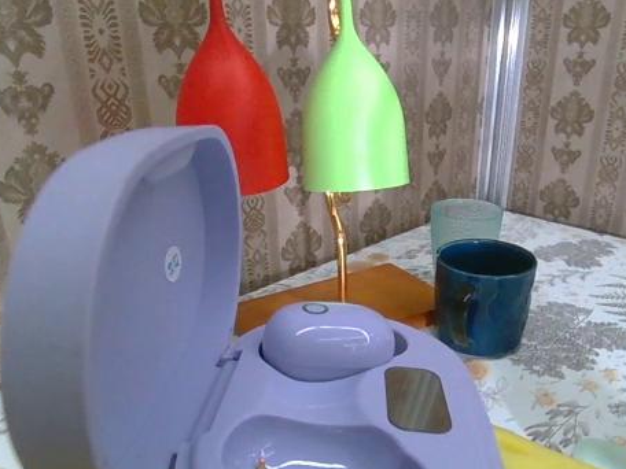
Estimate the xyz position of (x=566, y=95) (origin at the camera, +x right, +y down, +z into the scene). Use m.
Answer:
(0.393, -0.216, 0.820)

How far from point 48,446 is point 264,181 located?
14.14 inches

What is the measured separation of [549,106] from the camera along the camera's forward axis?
843 millimetres

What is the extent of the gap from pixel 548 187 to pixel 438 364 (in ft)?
2.891

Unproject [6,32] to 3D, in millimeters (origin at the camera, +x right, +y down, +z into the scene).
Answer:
(-234, -154, 422)

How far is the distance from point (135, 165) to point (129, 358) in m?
0.026

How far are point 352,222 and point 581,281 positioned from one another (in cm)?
30.0

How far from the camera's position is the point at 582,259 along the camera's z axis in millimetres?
679

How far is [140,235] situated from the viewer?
0.231ft

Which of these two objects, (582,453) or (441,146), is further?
(441,146)

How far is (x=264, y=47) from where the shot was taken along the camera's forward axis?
580 mm

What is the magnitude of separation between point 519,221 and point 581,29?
29.5cm

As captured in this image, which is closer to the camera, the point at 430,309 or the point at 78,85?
the point at 78,85

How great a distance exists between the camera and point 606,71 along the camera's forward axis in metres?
0.769

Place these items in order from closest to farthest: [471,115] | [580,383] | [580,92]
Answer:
[580,383]
[580,92]
[471,115]

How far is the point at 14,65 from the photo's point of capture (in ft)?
1.411

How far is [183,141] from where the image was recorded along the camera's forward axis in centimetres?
6.8

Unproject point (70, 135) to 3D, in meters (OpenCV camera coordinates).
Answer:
(-0.207, -0.085, 0.469)

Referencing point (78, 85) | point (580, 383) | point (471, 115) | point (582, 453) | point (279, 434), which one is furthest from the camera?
point (471, 115)

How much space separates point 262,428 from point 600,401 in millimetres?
434

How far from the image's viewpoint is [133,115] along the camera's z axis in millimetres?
502

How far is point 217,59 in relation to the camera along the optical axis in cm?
37.5

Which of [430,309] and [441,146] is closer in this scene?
[430,309]
